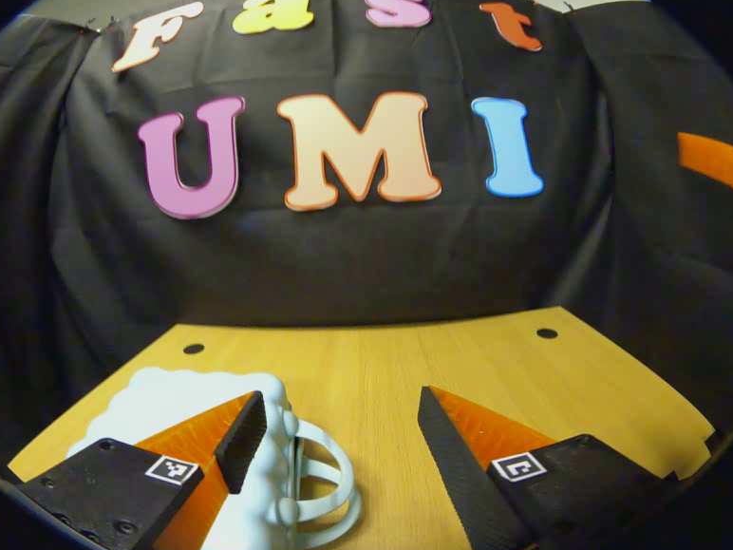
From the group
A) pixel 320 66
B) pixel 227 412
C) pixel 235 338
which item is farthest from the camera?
pixel 235 338

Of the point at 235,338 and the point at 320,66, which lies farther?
the point at 235,338

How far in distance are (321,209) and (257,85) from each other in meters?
0.349

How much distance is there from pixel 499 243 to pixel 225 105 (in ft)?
2.309

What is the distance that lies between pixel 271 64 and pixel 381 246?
20.81 inches

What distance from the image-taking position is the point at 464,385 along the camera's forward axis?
0.464 meters

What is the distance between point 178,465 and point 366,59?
741mm

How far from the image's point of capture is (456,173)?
597 mm

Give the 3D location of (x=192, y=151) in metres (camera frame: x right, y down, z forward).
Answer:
(-0.381, -0.311, 0.540)

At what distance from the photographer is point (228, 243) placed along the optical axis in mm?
626

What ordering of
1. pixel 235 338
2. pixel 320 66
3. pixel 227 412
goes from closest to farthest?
pixel 227 412
pixel 320 66
pixel 235 338

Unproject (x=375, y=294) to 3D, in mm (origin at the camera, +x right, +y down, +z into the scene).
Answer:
(21, 52, 688)

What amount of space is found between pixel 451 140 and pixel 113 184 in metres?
0.831

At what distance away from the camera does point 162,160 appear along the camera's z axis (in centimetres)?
53.3

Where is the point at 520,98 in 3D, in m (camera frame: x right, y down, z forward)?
(0.390, -0.481, 0.552)

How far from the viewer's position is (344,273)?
0.664 m

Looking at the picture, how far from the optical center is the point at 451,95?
1.776ft

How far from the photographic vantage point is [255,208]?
1.962 ft

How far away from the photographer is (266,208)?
59.9 centimetres

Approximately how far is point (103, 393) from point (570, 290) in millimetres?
1157

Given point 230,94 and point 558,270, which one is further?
point 558,270

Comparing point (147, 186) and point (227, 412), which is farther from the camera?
point (147, 186)

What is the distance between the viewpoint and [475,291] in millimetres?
695
